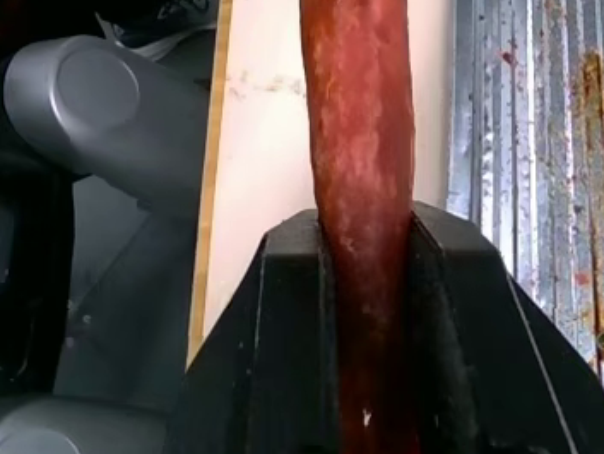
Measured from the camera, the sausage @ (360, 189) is 8.4 cm away.
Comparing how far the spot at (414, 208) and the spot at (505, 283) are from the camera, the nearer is the spot at (505, 283).
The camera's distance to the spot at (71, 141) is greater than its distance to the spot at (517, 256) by 18.6 cm.
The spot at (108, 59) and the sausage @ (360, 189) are 37.4 cm apart.
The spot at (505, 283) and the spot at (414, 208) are 2.3 cm apart.
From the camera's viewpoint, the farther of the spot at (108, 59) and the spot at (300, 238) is the spot at (108, 59).
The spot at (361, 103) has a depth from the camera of 8.6 cm.
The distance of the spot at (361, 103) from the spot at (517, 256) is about 15.5 cm.
